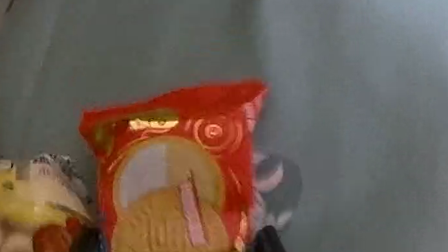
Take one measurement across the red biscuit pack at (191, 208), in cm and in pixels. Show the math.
Actual size ≈ 4.0 cm
Endpoints: (100, 217), (252, 203)
Size in pixels = √((252 - 100)² + (217 - 203)²) = 153 px
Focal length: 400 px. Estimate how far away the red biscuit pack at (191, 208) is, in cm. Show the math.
Distance = focal length · actual size / size in pixels = 400 · 4.0 / 153 = 10.5 cm
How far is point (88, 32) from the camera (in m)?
0.156
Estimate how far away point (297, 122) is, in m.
0.132
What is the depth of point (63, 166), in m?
0.129
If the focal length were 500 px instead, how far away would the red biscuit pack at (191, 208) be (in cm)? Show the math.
Distance = focal length · actual size / size in pixels = 500 · 4.0 / 153 = 13.1 cm
